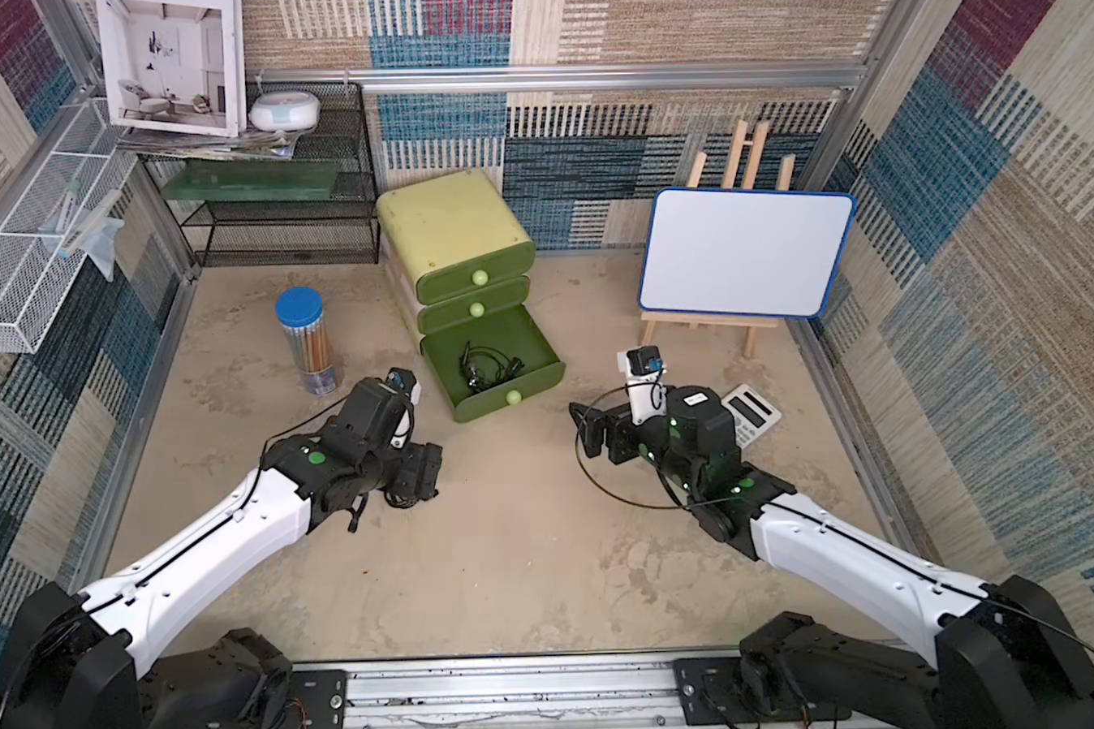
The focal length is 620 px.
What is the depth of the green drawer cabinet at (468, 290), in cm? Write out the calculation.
True span ≈ 22.1 cm
Edges: (403, 311), (533, 268)
Span in the image = √((533 − 403)² + (311 − 268)²) = 137 px
Depth = focal length × true span / span in the image = 620 × 22.1 / 137 = 100.0 cm
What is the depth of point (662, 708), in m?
0.748
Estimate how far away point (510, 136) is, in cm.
107.3
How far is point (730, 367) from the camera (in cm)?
106.1
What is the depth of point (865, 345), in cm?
101.5
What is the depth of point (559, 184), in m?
1.157
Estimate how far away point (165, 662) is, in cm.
54.4
